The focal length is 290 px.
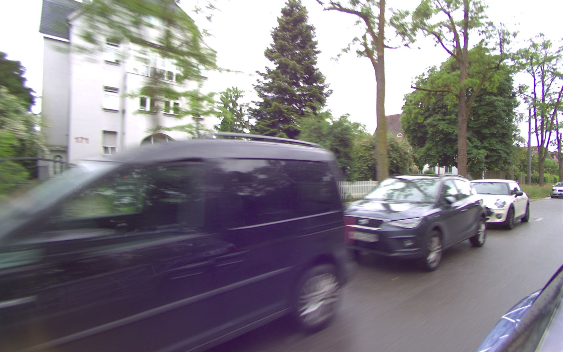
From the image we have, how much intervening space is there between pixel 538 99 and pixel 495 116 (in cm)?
458

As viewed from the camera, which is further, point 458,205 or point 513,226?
point 513,226

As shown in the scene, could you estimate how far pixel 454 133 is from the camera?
28222 millimetres

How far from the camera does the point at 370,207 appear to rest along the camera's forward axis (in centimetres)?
499

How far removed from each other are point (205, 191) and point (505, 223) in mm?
9443

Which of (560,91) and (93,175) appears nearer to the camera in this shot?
(93,175)

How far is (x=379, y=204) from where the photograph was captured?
5.01 metres

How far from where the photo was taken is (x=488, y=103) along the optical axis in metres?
27.4

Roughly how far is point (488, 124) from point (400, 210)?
34205 millimetres

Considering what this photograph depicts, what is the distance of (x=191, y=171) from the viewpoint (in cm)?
201

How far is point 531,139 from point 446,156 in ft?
57.0

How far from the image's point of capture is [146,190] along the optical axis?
1788 millimetres

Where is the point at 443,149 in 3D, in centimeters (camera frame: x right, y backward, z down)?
(1668, -2924, -223)

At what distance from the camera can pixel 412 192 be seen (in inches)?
288

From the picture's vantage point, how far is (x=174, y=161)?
2054 mm

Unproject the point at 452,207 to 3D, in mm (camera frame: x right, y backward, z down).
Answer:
(3074, -5138, 588)

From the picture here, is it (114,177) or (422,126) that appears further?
(422,126)

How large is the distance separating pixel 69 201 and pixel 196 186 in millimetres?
764

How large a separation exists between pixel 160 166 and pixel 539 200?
2492 centimetres

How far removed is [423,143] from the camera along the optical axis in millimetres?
37394

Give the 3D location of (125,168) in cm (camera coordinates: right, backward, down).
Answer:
(-96, -184, -3)

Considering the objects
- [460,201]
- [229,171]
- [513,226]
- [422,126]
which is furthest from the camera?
[422,126]

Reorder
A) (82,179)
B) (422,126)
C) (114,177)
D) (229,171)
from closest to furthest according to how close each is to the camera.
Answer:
1. (82,179)
2. (114,177)
3. (229,171)
4. (422,126)
